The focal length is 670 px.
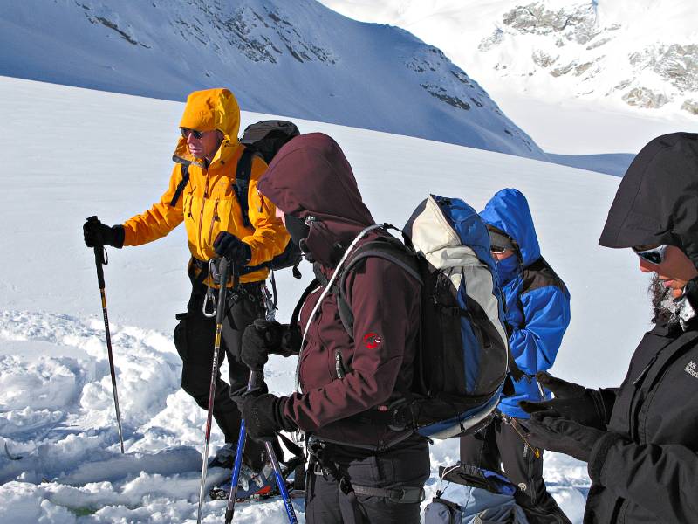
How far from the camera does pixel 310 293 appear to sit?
2.43 metres

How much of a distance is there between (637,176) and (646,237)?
0.16 m

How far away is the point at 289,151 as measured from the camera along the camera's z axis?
7.33 ft

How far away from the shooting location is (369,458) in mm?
2219

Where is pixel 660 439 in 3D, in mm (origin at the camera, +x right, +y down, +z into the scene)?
(746, 426, 1608)

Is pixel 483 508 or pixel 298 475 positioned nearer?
pixel 483 508

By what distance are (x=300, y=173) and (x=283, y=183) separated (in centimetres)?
7

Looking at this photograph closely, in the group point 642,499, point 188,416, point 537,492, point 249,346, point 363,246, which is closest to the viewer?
point 642,499

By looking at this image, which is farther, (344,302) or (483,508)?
(483,508)

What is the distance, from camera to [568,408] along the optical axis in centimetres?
197

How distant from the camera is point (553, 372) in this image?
19.1ft

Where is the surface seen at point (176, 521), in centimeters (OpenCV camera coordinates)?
(-88, 132, 341)

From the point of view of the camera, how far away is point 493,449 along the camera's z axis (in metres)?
3.40

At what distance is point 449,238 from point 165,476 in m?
2.56

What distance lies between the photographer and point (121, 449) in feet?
12.9

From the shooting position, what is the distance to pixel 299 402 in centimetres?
212

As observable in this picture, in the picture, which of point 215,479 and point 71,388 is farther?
point 71,388

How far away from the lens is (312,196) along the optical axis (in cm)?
215

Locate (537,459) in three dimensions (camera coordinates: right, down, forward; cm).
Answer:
(91, 95, 324)

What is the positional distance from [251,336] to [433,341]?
0.77m

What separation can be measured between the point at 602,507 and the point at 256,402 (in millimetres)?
1096

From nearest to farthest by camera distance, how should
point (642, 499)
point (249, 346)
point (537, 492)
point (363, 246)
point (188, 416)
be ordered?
1. point (642, 499)
2. point (363, 246)
3. point (249, 346)
4. point (537, 492)
5. point (188, 416)

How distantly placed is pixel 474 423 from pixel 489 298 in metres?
0.43
